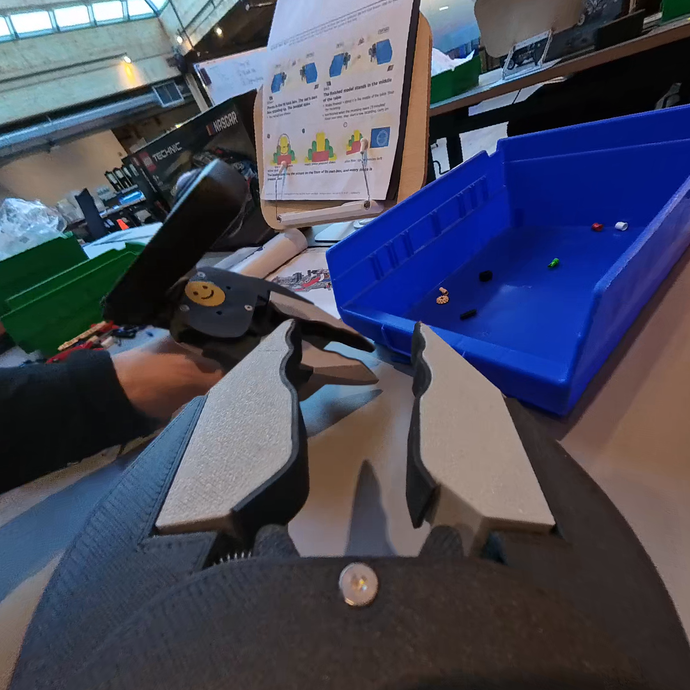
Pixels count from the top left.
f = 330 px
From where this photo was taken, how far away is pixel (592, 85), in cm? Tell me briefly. Around 118.7 cm.
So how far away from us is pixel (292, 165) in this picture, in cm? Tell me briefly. About 57.7 cm.
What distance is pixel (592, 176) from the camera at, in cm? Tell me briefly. Approximately 34.0 cm.
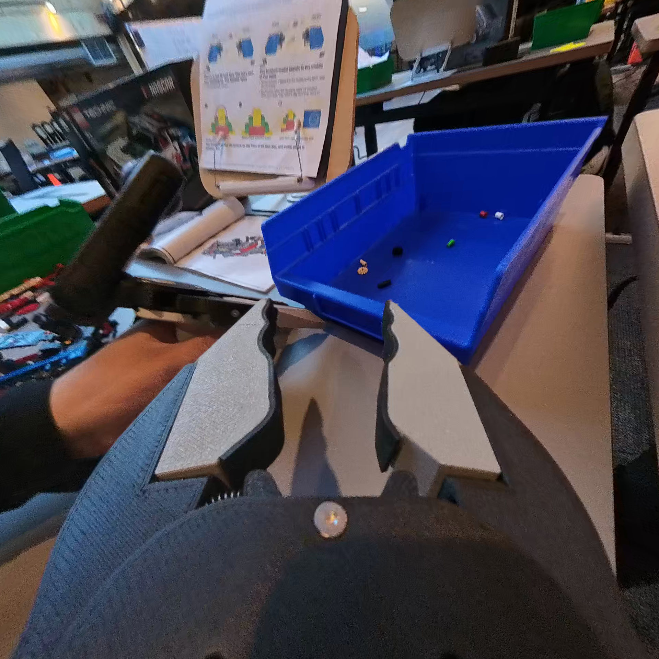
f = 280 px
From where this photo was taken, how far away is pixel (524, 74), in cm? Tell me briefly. Around 112.0 cm.
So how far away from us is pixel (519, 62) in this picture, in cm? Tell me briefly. About 104.3 cm.
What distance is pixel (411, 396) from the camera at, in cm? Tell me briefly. Approximately 8.0 cm.
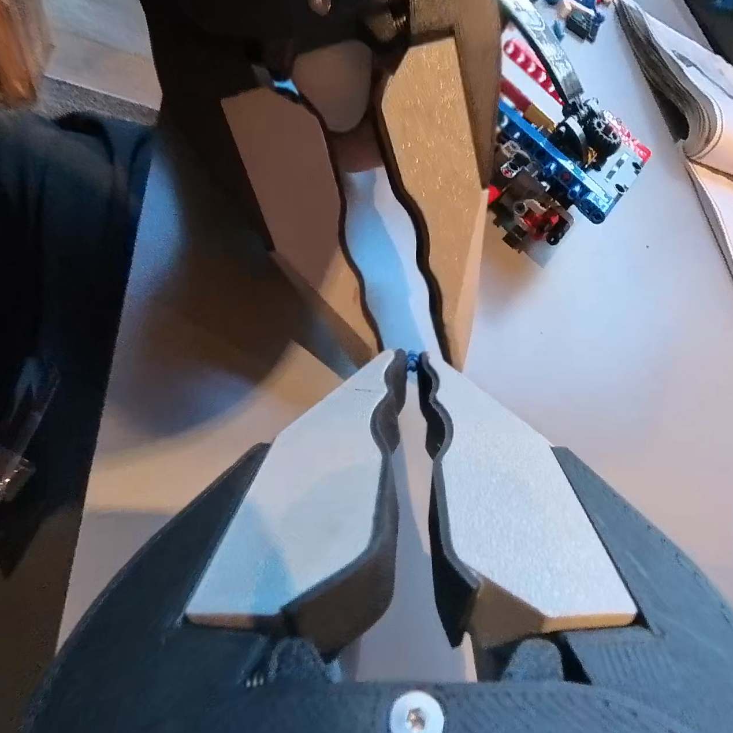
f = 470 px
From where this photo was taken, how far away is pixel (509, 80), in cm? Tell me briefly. Around 24.4 cm.
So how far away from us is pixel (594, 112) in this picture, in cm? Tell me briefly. About 24.1 cm.
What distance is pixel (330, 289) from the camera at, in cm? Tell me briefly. Approximately 15.2 cm.
